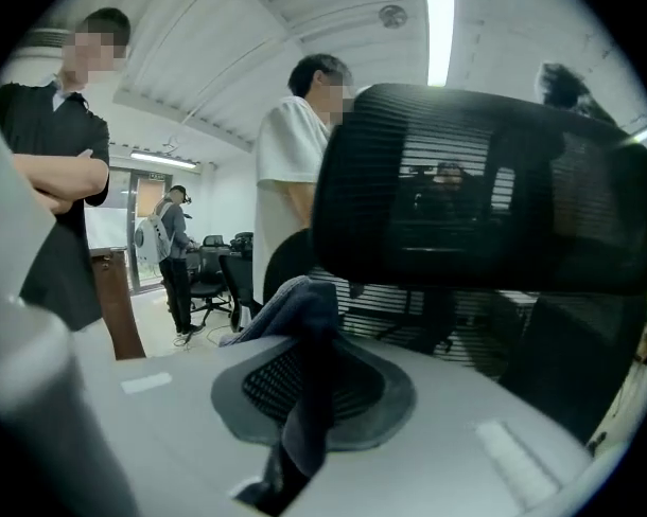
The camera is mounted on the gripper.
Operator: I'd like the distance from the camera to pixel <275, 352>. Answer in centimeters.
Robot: Looks like 7.3 cm.
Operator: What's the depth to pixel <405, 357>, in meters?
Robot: That's 0.066 m.
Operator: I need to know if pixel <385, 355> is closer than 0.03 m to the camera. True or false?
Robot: False.
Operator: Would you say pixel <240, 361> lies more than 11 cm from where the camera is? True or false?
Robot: False.
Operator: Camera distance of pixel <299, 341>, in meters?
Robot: Estimated at 0.093 m.
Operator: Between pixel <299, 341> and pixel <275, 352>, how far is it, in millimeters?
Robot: Estimated: 22 mm.
